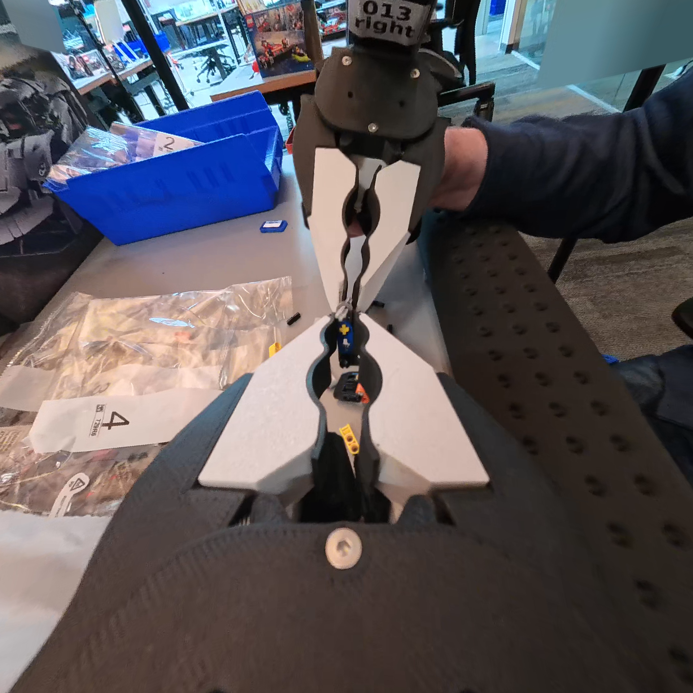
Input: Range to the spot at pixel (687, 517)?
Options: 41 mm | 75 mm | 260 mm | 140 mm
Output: 140 mm
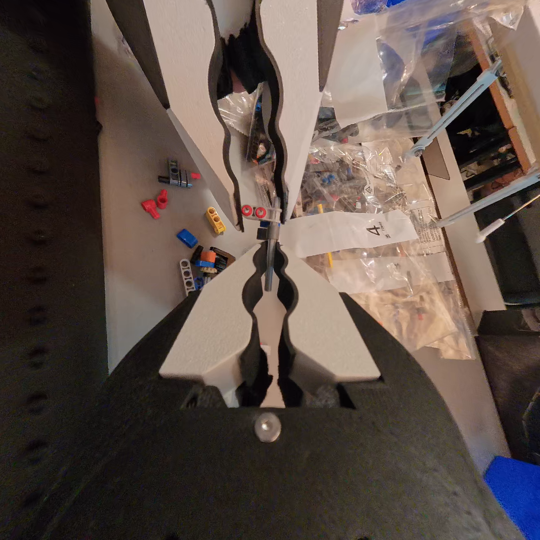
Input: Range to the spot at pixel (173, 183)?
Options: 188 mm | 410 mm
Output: 188 mm
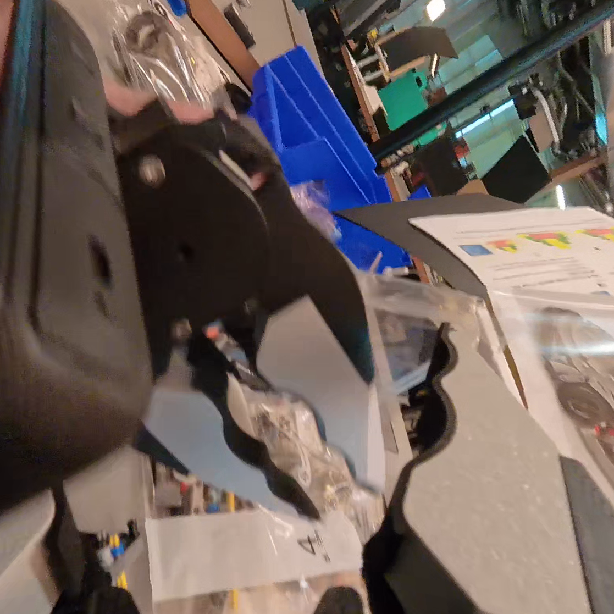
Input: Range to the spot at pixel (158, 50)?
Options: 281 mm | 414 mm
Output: 414 mm
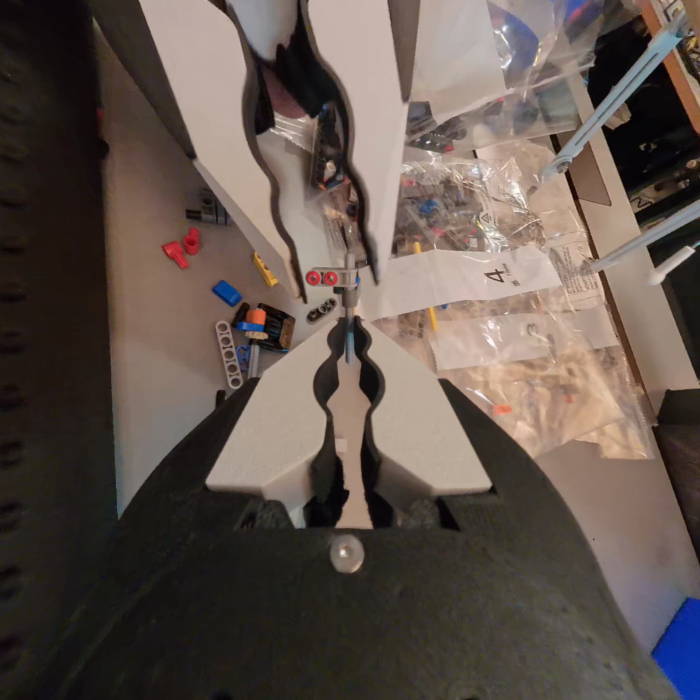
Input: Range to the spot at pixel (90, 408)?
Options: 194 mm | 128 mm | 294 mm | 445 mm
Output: 128 mm
